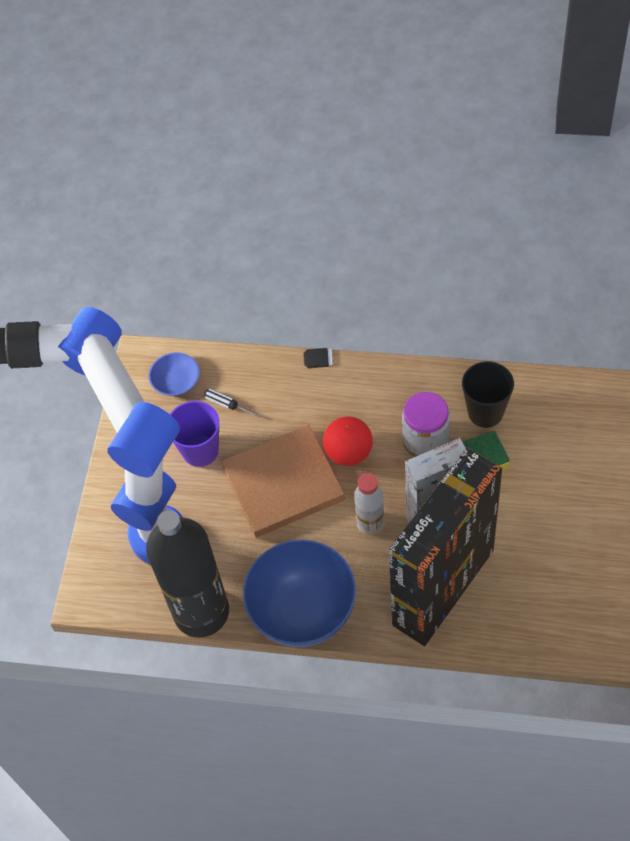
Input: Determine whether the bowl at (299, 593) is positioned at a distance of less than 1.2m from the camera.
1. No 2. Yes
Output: 1
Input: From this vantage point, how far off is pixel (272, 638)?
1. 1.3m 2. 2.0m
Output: 2
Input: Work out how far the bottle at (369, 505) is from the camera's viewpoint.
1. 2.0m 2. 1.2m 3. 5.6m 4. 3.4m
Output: 1
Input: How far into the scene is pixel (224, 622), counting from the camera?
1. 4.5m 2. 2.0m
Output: 2
